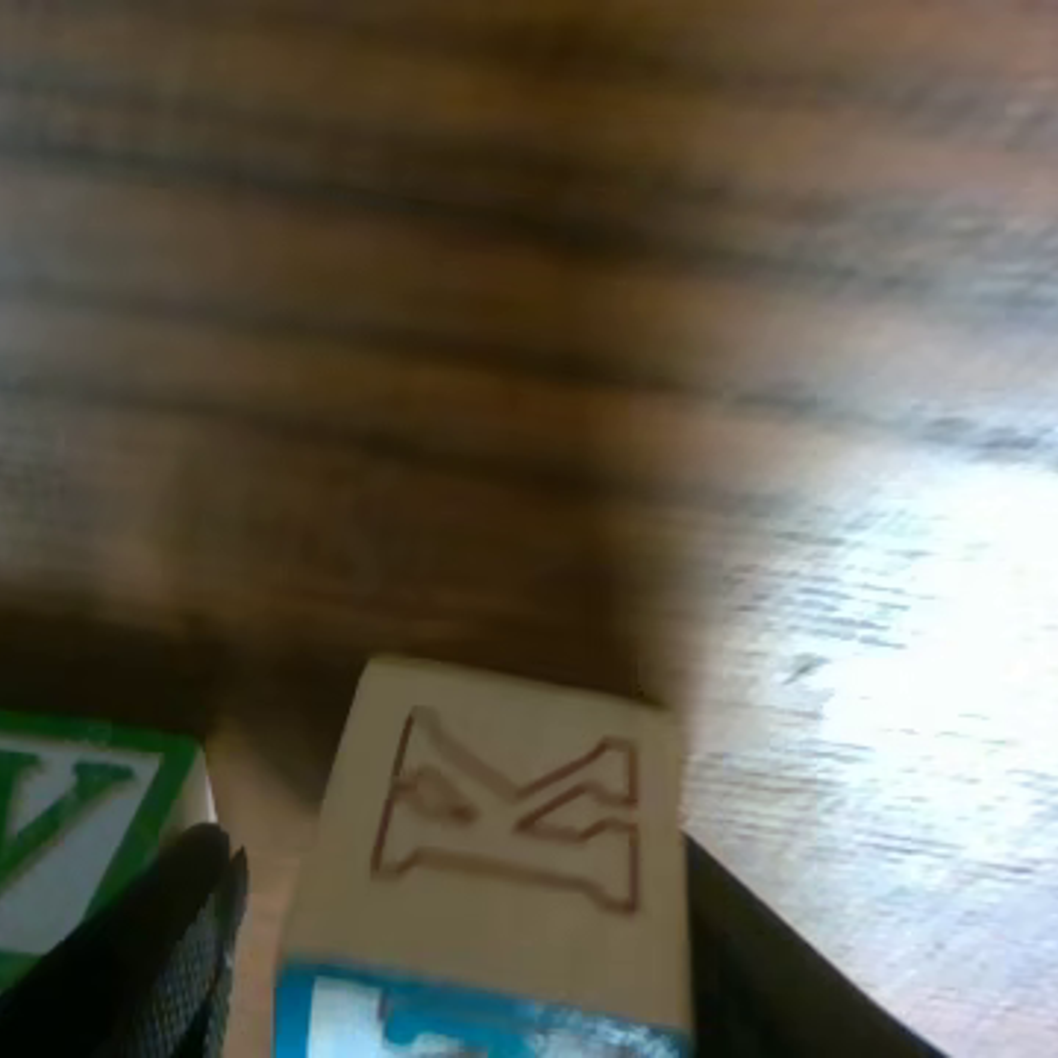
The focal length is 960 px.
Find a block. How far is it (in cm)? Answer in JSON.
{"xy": [489, 909], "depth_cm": 6.9}
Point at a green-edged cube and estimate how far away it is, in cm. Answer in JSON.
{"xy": [24, 809], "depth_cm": 9.1}
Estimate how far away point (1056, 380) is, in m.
0.07
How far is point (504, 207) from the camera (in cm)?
6.6
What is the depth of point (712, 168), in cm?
6.3
